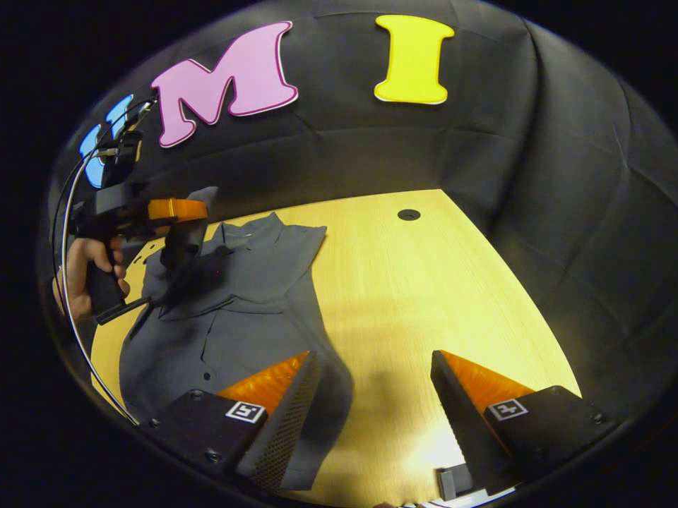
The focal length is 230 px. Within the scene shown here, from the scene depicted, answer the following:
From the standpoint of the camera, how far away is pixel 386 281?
0.364 meters

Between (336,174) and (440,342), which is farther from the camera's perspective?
(336,174)

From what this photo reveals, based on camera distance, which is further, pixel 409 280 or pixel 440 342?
pixel 409 280

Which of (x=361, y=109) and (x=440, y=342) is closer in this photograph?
(x=440, y=342)

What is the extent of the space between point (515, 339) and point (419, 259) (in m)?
0.230

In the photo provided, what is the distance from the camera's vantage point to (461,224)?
1.492 ft

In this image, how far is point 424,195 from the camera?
1.928 ft

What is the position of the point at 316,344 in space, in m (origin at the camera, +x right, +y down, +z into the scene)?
(-0.032, 0.134, 0.274)

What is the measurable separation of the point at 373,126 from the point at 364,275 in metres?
0.368

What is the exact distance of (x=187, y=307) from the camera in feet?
1.186

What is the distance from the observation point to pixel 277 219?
56.8cm

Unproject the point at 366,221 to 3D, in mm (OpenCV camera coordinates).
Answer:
(64, -88, 523)

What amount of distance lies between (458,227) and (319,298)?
1.120 feet

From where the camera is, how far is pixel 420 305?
1.022 feet

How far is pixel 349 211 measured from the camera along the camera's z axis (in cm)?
57.0

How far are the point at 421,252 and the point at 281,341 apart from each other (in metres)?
0.303

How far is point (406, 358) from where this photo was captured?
24.7 cm

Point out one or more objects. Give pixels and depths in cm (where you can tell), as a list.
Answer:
- dark grey shirt (234, 310): 35.1 cm
- tabletop (409, 214): 51.6 cm
- yellow wooden table (404, 296): 33.1 cm
- cable (65, 275)
